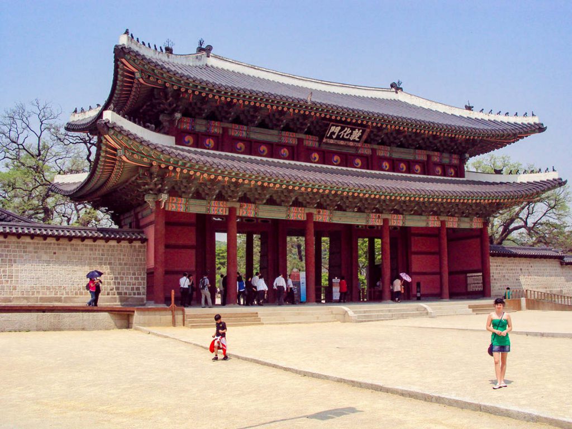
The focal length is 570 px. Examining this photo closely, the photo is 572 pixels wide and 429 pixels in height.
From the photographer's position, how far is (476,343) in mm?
13164

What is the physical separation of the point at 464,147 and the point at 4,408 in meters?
24.3

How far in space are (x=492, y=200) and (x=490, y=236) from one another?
22009 millimetres

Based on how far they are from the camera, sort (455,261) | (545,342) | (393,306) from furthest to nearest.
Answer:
(455,261)
(393,306)
(545,342)

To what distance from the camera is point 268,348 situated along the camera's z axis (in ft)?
42.5

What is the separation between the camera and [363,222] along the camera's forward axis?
24.5 meters

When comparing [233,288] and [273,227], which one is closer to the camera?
[233,288]

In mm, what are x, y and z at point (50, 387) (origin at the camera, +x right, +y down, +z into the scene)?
(-3686, 2715, 8930)

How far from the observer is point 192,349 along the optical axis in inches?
515

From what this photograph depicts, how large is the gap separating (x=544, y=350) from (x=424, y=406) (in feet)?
18.5

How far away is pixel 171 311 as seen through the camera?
18016 millimetres

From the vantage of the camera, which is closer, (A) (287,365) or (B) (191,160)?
(A) (287,365)

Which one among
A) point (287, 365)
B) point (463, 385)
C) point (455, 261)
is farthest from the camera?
point (455, 261)

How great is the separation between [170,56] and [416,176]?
12.1m

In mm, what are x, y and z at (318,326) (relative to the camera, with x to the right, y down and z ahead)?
(1053, 3608, 18375)

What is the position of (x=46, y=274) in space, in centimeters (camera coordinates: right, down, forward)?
(-804, 201, 1912)

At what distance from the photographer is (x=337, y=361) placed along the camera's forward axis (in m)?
10.9

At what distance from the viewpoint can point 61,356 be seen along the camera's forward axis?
12.0 metres

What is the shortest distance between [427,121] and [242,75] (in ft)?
28.2

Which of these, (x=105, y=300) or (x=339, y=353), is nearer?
(x=339, y=353)

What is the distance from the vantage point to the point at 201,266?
22188 mm

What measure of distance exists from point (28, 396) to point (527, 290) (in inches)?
993

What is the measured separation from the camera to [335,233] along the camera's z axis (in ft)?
88.2
